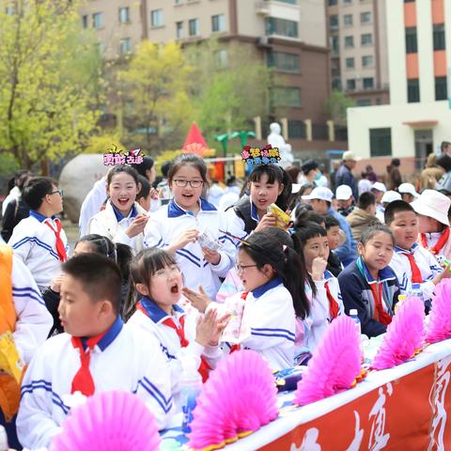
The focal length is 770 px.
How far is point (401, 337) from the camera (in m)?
4.180
